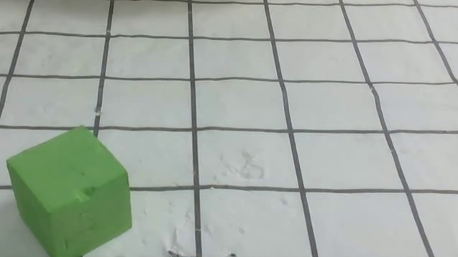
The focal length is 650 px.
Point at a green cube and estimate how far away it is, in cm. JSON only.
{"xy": [71, 194], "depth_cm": 23.8}
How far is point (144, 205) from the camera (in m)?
0.281
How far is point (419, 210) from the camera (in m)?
0.283
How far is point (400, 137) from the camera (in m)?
0.316
